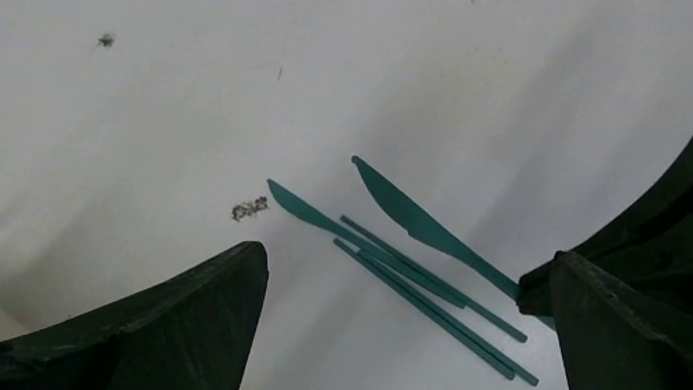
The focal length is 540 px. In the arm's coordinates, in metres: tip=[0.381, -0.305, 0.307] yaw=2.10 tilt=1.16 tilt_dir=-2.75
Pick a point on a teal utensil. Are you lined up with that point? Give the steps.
Teal utensil: pixel (474, 305)
Going straight down, the gripper lands at: (307, 309)
Gap right in the image ≈ 0.139 m
Gap up in the image ≈ 0.007 m
Image right, in the arm's axes = (cos(yaw), sin(yaw)) = (cos(2.10), sin(2.10)) = (-0.505, 0.863)
Image up, in the arm's axes = (-sin(yaw), cos(yaw)) = (-0.863, -0.505)
Move = gap right × image right + gap up × image up = 0.139 × (-0.505, 0.863) + 0.007 × (-0.863, -0.505) = (-0.076, 0.116) m
New position = tip + move = (0.381, -0.305) + (-0.076, 0.116) = (0.305, -0.189) m
Distance to move = √((-0.076)² + 0.116²) = 0.139 m
Lined up (within 0.02 m)? 0.139 ≥ 0.02, so no
